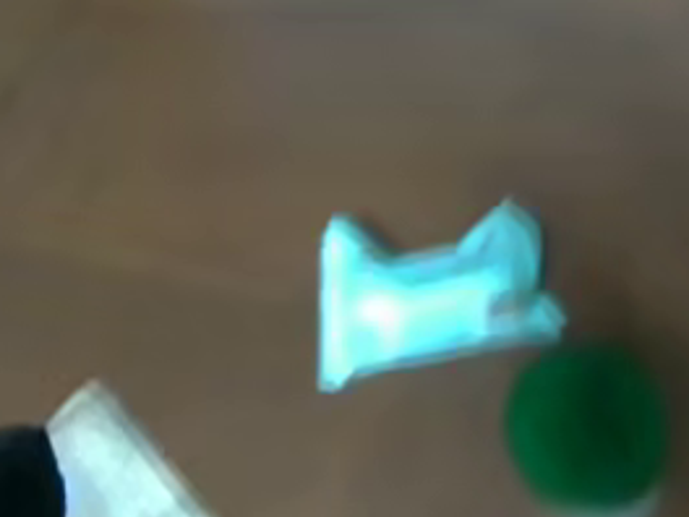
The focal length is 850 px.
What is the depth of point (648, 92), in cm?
53.5
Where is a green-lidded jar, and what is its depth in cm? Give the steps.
Pixel: (588, 408)
Edge pixels: (528, 487), (660, 393)
Size in pixels = √((660 − 528)² + (487 − 393)²) = 162 px
True size ≈ 6.6 cm
Depth = focal length × true size ÷ size in pixels = 850 × 6.6 ÷ 162 = 34.6 cm
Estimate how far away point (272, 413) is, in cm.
46.1
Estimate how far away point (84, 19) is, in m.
0.682
